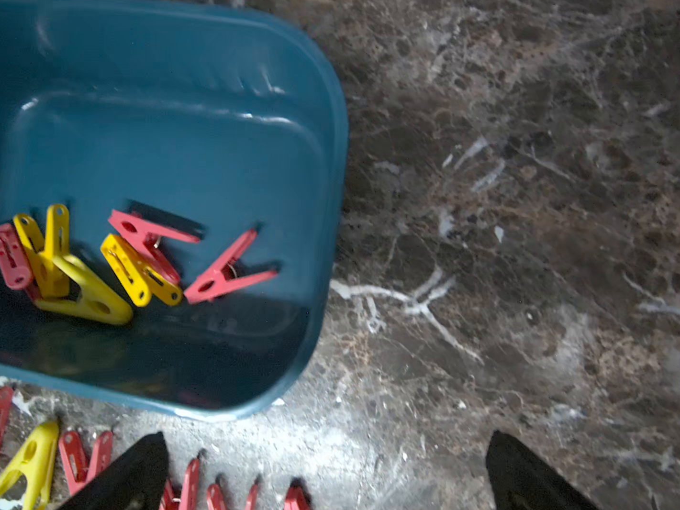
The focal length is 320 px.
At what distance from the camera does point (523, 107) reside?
19.5 centimetres

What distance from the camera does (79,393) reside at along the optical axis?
0.451 ft

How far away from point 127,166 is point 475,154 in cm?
21.9

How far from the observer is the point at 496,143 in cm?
19.6

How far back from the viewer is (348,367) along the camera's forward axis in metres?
0.197

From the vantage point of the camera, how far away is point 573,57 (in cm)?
19.4

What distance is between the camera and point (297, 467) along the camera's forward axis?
19.8 centimetres

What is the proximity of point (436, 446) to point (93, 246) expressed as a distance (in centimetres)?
24.8

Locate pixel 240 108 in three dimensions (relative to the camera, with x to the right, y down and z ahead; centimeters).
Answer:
(-6.2, -8.5, 20.0)

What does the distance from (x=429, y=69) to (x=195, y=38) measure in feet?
0.429

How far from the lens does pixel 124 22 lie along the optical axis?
0.146 meters

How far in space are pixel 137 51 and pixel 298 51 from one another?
0.094 meters

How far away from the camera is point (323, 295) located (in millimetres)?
132

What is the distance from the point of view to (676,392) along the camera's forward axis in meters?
0.187

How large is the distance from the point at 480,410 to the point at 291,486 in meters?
0.124

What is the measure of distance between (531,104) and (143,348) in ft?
0.861

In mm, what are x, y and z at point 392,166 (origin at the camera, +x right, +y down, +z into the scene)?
(31, -50, 199)

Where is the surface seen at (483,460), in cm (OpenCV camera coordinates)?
(8.4, 11.3, 19.2)
